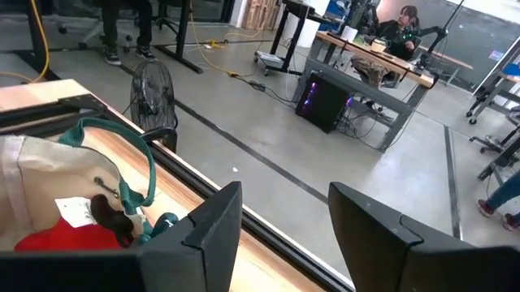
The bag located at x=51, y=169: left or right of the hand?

left

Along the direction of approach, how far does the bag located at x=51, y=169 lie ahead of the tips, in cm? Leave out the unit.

14.3

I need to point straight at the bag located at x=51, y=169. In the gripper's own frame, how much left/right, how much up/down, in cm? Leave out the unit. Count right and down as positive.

-22.8, 6.0

